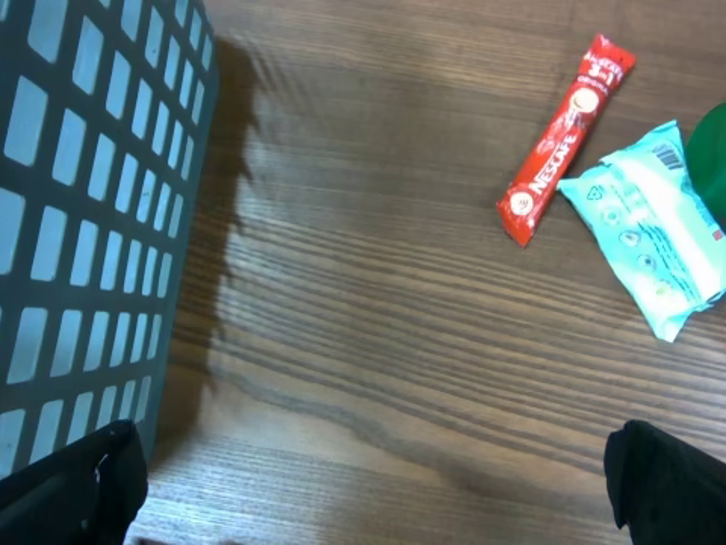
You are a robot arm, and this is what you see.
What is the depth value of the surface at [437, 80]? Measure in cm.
approximately 34.9 centimeters
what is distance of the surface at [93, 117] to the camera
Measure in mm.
approximately 196 millimeters
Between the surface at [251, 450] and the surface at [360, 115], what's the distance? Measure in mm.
approximately 242 millimeters
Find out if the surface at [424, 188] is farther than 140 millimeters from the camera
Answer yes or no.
yes
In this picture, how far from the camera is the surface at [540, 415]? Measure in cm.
approximately 31.5 centimeters
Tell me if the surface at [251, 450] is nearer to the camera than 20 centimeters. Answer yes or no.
no
